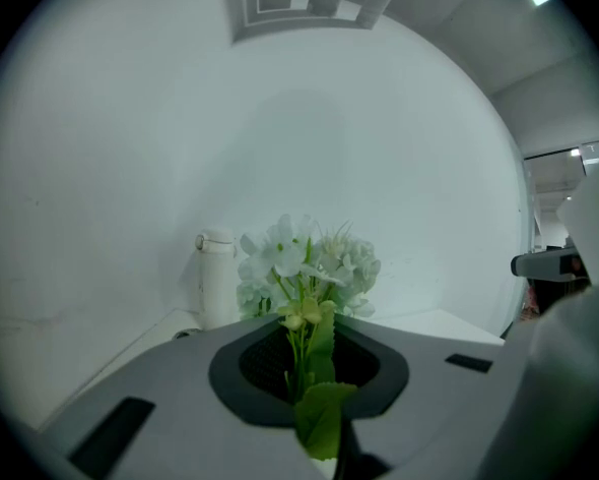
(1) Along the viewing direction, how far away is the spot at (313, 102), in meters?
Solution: Approximately 0.316 m.
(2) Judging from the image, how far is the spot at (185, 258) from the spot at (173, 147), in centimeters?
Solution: Approximately 24.6 cm.
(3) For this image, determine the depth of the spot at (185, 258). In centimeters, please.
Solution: Approximately 30.1 cm.
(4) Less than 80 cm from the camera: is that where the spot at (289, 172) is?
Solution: Yes.
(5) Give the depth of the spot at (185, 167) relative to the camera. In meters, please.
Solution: Approximately 0.291 m.
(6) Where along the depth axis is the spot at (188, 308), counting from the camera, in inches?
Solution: Approximately 12.0 in.
